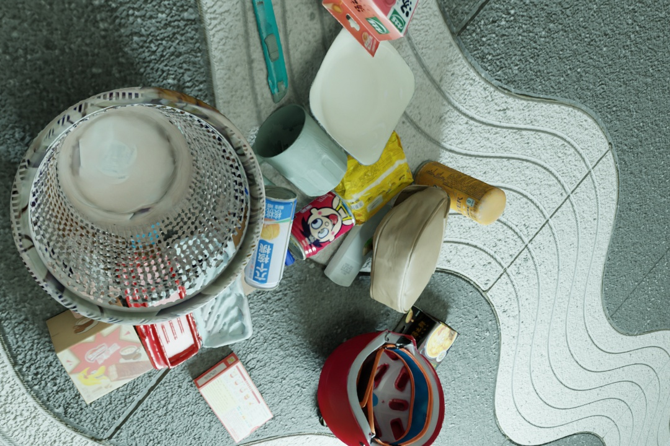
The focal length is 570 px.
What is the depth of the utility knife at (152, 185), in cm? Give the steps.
Edge pixels: (159, 115), (159, 242)
True span across the view ≈ 15.8 cm
Apparent span = 242 − 115 = 127 px
Depth = focal length × true span / apparent span = 570 × 15.8 / 127 = 70.9 cm
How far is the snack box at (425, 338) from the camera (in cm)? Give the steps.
Edge pixels: (403, 314), (447, 352)
True span across the view ≈ 11.0 cm
Apparent span = √((447 − 403)² + (352 − 314)²) = 58 px
Depth = focal length × true span / apparent span = 570 × 11.0 / 58 = 108.1 cm
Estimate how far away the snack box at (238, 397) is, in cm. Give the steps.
Edge pixels: (212, 366), (257, 429)
True span across the view ≈ 12.3 cm
Apparent span = √((257 − 212)² + (429 − 366)²) = 77 px
Depth = focal length × true span / apparent span = 570 × 12.3 / 77 = 91.1 cm
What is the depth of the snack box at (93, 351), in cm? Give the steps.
Edge pixels: (66, 310), (110, 392)
True span across the view ≈ 11.8 cm
Apparent span = √((110 − 66)² + (392 − 310)²) = 93 px
Depth = focal length × true span / apparent span = 570 × 11.8 / 93 = 72.3 cm
